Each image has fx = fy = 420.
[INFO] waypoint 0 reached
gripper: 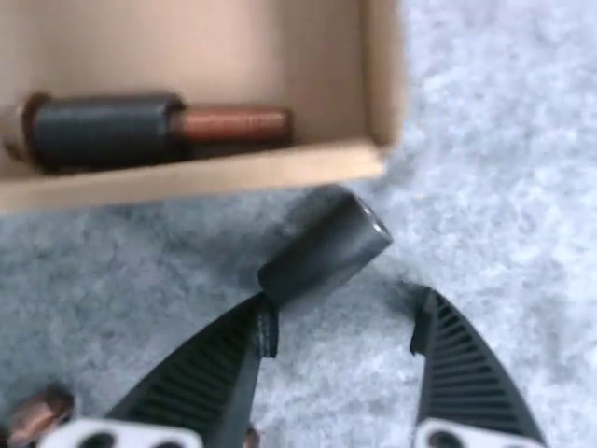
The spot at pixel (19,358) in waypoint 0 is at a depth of 143 millimetres.
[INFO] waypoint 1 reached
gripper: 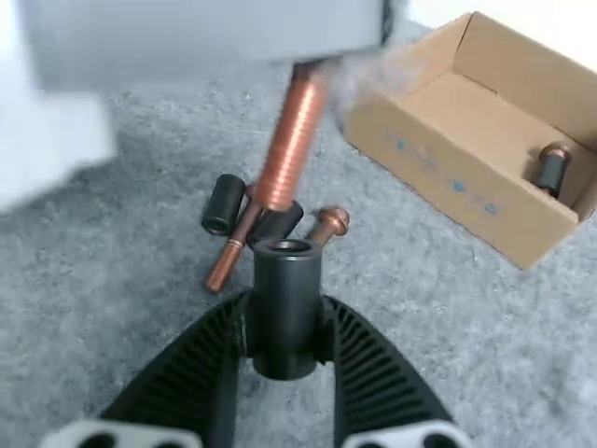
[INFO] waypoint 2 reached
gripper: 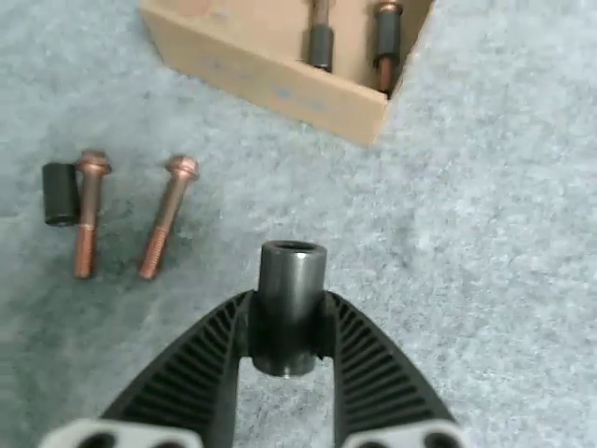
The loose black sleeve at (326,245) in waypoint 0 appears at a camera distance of 110 millimetres.
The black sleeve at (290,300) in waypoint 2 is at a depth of 113 millimetres.
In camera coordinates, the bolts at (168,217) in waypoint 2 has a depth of 247 millimetres.
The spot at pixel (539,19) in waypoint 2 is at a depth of 314 millimetres.
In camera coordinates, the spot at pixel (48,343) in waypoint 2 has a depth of 228 millimetres.
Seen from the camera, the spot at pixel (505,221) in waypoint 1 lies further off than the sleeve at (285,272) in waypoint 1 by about 128 millimetres.
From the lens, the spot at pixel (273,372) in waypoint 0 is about 131 millimetres away.
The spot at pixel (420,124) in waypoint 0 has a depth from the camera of 110 millimetres.
